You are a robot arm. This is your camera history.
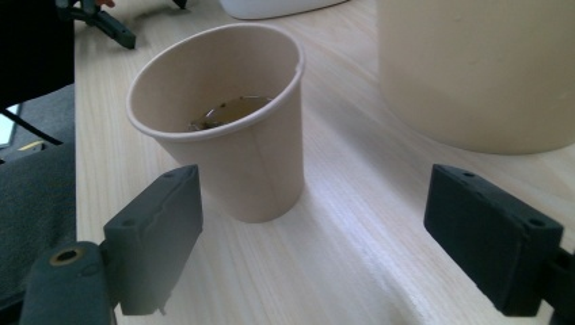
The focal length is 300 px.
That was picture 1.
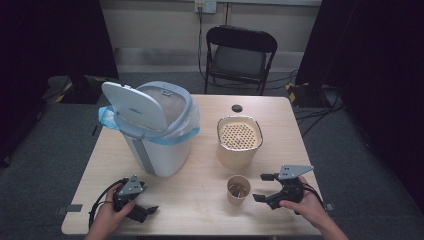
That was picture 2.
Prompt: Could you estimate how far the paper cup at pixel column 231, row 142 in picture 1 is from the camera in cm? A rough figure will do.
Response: 10cm

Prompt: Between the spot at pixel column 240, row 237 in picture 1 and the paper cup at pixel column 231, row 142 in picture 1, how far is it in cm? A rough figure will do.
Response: 8cm

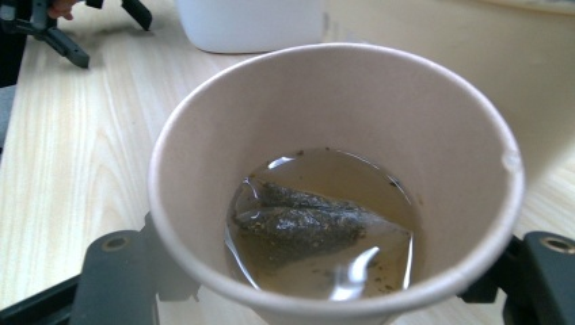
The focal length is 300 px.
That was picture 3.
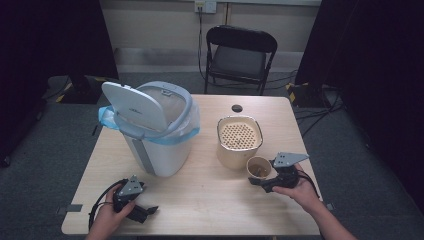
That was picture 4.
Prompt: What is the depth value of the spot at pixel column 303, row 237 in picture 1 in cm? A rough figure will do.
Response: 15cm

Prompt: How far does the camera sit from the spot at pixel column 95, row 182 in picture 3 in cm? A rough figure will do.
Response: 21cm

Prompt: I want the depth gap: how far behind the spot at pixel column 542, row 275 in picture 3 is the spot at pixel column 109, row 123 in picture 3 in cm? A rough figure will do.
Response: 19cm

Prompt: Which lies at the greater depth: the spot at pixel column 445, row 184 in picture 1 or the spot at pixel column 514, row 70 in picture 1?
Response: The spot at pixel column 514, row 70 in picture 1

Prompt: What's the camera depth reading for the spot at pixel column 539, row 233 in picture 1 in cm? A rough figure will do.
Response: 6cm

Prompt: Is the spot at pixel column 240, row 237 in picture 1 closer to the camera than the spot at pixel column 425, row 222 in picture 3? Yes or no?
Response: No

